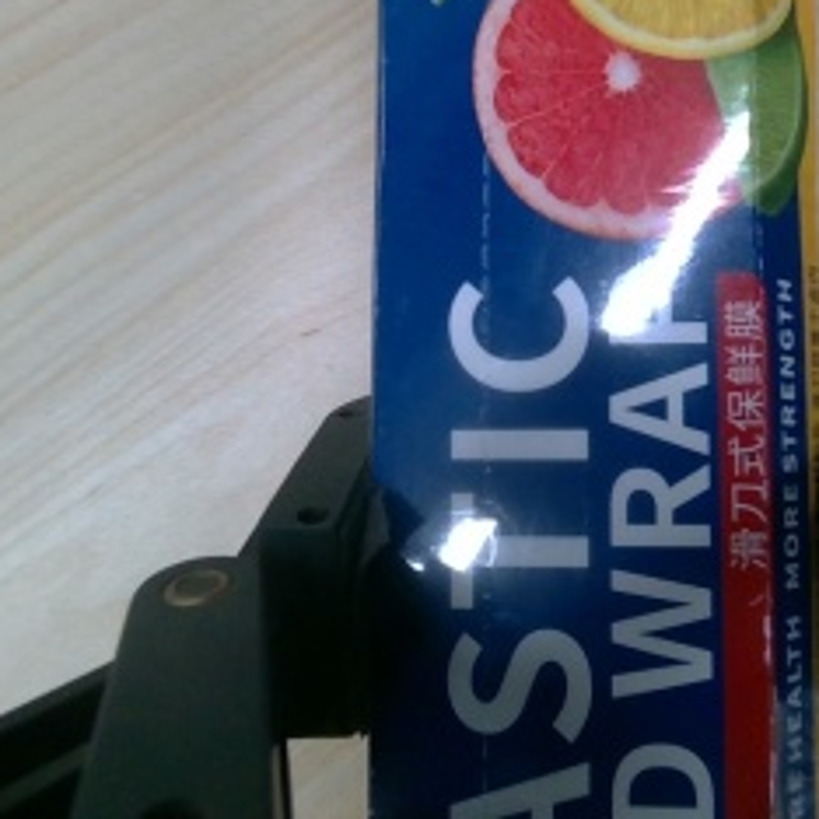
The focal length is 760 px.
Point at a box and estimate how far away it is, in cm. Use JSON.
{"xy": [596, 386], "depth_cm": 6.7}
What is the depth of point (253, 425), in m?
0.163
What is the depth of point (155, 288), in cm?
16.2
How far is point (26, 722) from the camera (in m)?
0.061
